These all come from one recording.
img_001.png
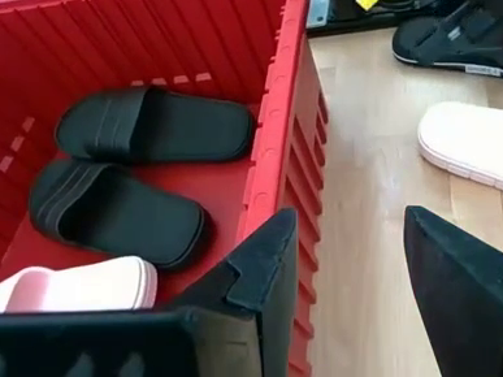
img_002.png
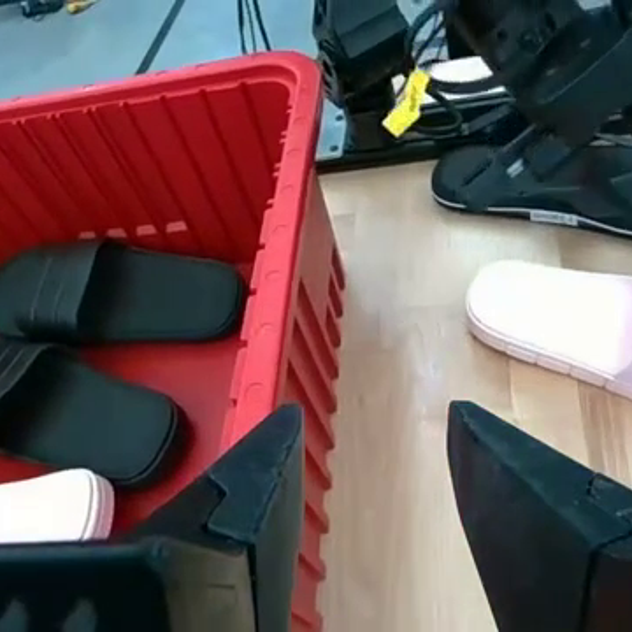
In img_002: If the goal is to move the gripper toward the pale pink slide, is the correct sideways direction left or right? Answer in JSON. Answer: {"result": "left"}
